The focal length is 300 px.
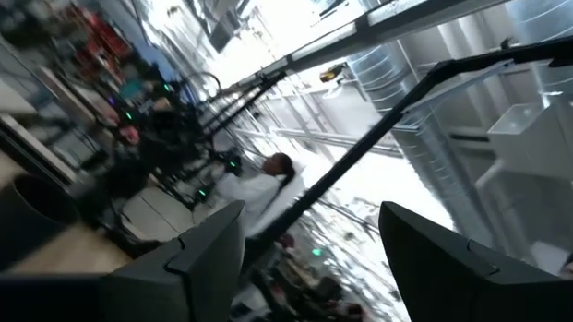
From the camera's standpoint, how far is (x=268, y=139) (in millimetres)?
5539

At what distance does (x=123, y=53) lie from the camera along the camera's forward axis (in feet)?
14.185

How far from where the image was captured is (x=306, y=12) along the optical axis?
9.412 ft

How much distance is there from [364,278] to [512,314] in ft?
16.824

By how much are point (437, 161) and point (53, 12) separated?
495.4cm

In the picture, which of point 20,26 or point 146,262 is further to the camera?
point 20,26

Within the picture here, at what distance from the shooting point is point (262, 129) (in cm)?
558.6

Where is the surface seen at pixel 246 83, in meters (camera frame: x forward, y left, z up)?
(4.033, 0.530, 1.040)

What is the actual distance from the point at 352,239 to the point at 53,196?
4.707 metres

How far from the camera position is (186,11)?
4658 millimetres

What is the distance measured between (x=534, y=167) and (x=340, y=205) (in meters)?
3.007

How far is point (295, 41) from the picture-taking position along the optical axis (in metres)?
3.312

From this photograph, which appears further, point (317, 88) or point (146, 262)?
point (317, 88)

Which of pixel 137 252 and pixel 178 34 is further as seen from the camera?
pixel 178 34

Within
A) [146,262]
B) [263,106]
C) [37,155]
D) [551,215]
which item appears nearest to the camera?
[146,262]

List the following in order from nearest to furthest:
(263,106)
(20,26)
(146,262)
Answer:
1. (146,262)
2. (20,26)
3. (263,106)

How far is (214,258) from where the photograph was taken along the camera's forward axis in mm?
73

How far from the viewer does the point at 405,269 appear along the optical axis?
0.085 m

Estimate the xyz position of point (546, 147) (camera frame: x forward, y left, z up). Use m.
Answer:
(1.781, -1.592, 0.085)

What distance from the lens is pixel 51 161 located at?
2.317 ft

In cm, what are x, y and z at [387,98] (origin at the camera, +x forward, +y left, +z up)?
(261.0, -88.4, 55.1)

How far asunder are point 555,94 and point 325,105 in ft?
8.808

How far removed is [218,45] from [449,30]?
11.827ft
